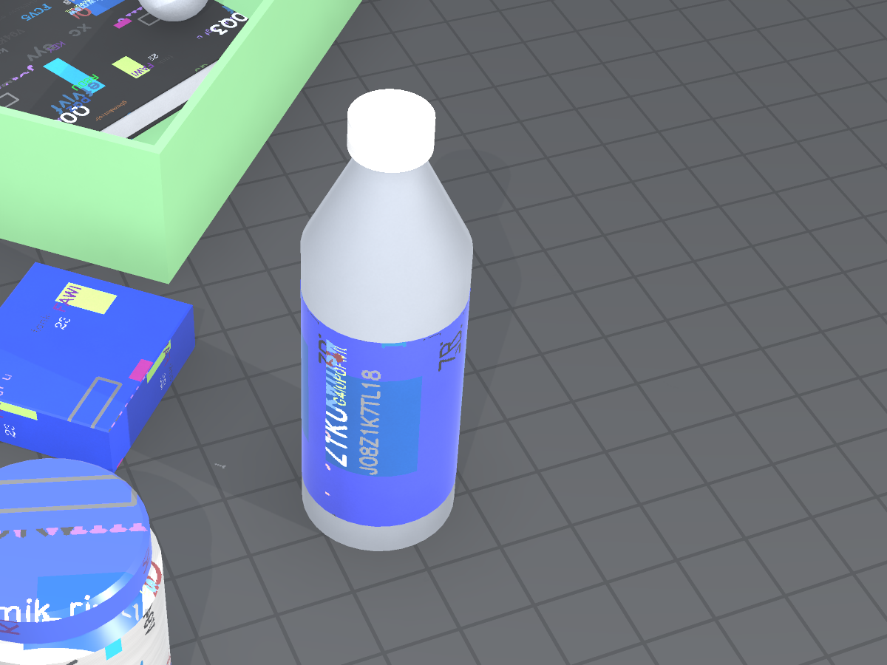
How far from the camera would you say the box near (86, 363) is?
0.783 meters
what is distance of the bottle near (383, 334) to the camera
0.669 meters
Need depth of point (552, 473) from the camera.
0.786 meters
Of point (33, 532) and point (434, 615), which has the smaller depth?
point (33, 532)
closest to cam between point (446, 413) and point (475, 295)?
point (446, 413)
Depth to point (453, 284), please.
0.668 meters
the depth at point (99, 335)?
0.795 meters
